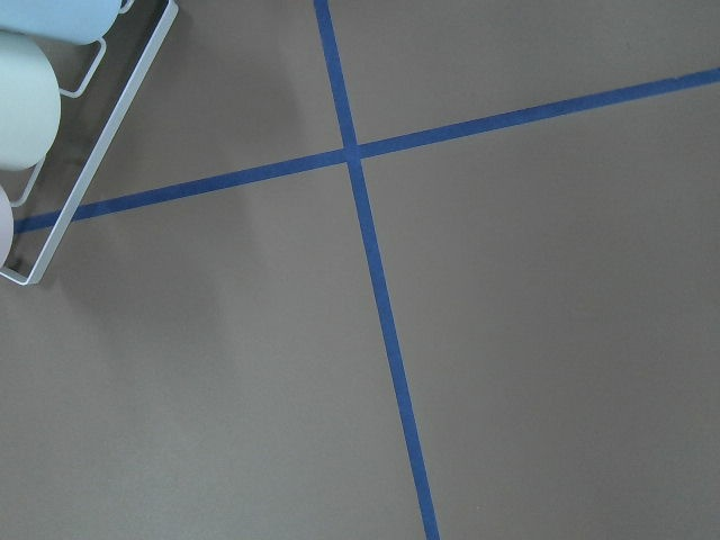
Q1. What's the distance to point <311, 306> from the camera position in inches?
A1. 15.0

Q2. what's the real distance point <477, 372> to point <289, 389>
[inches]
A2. 5.4

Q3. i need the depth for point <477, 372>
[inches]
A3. 15.1

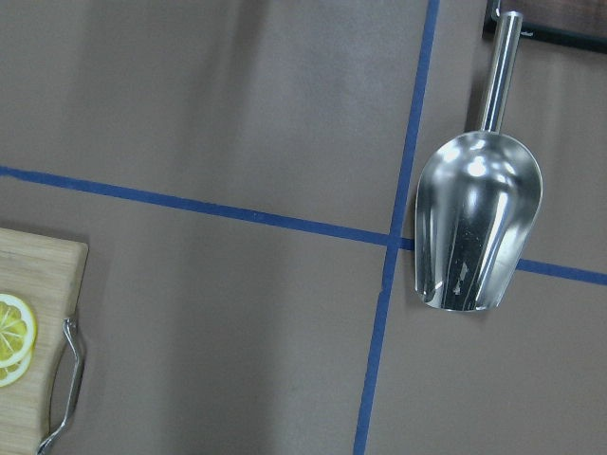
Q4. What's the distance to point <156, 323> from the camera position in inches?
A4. 14.9

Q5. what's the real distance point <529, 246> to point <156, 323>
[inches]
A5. 13.0

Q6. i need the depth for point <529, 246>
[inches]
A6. 15.1

